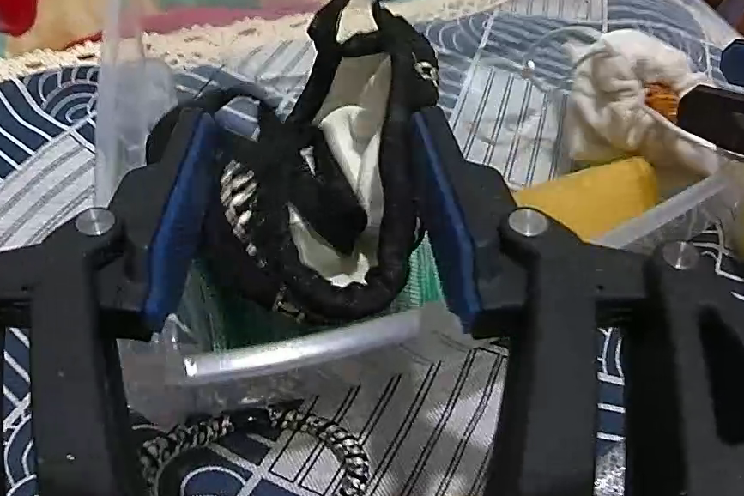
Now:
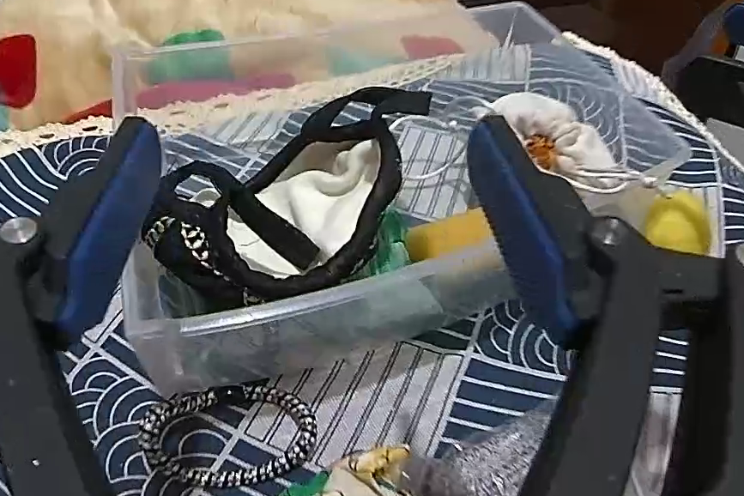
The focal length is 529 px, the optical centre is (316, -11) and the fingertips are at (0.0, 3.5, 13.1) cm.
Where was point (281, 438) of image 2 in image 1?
[318, 478]
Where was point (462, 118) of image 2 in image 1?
[540, 60]
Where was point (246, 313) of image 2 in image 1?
[298, 345]
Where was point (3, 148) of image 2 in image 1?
out of view
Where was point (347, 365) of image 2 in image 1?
[407, 381]
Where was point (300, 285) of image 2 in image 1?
[365, 300]
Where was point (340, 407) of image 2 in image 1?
[396, 438]
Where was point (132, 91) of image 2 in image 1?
[135, 9]
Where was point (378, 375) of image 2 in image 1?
[445, 394]
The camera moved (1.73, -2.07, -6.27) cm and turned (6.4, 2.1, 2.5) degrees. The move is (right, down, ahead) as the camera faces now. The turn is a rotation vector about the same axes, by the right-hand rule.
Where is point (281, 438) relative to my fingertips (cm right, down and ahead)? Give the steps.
In image 1: (318, 478)
Lens distortion: too large to triangulate
Depth by eye: about 15.2 cm
Right of the camera: about -1.4 cm
Down from the camera: about 17.7 cm
Offset = (right, down, depth) - fingertips = (-1.4, 17.7, 15.2) - (0.0, 3.5, 13.1) = (-1.4, 14.2, 2.1) cm
Between the fingers? no
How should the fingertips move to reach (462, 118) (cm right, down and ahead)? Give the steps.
In image 1: (540, 60)
Lens distortion: too large to triangulate
Depth by eye: about 33.5 cm
Right of the camera: about 9.7 cm
Down from the camera: about 8.6 cm
Offset = (right, down, depth) - fingertips = (9.7, 8.6, 33.5) - (0.0, 3.5, 13.1) = (9.7, 5.1, 20.4) cm
Between the fingers? no
